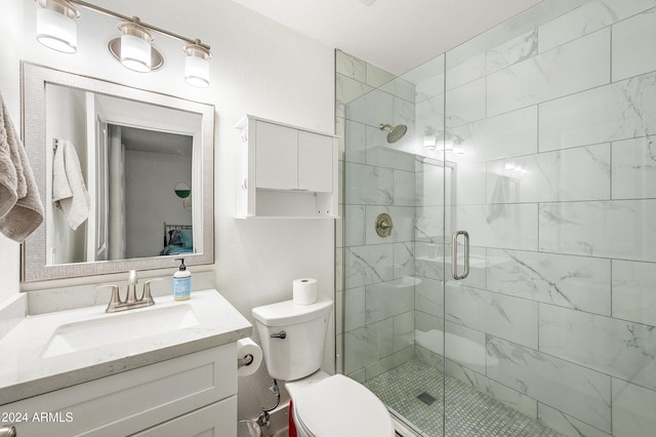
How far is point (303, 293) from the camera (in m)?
1.50
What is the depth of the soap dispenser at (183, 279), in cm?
120.3
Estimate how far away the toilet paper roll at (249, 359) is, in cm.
109.7
